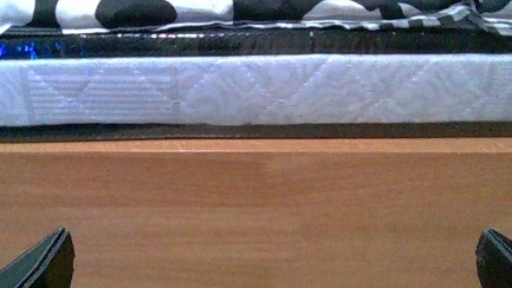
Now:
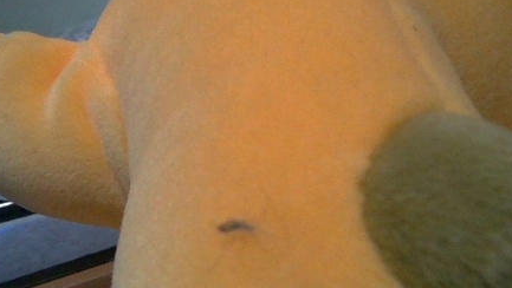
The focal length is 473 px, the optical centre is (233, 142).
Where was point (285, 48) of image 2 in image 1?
out of view
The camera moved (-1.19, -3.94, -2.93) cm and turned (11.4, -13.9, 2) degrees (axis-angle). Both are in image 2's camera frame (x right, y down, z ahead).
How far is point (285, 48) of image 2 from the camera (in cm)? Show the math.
Match in image 1: out of view, so can't triangulate
Estimated depth ≈ 6.8 cm
